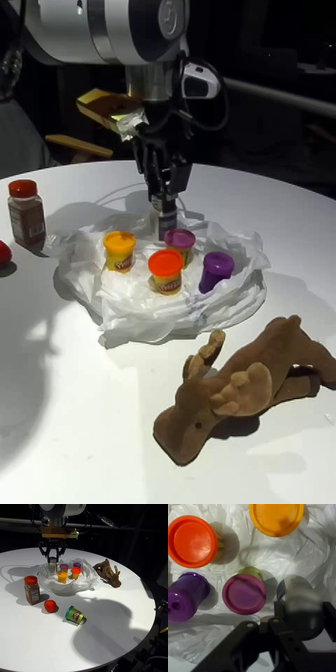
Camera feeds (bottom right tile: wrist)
Input: Give your best guess for how wide the pink-lidded tub at pixel (244, 593) is. A rough figure will do. Answer in a sentence.
Output: The pink-lidded tub at pixel (244, 593) has a width of 50 mm.
Input: Find the real distance, not the image one, between the tilted purple container at pixel (183, 597) and the pink-lidded tub at pixel (244, 593). A rough figure will do. Answer in a sentence.
Output: The distance of the tilted purple container at pixel (183, 597) from the pink-lidded tub at pixel (244, 593) is about 69 mm.
Input: please estimate depth for the tilted purple container at pixel (183, 597)
A rough figure will do. Answer in a sentence.
Output: The camera sees the tilted purple container at pixel (183, 597) at a depth of 195 mm.
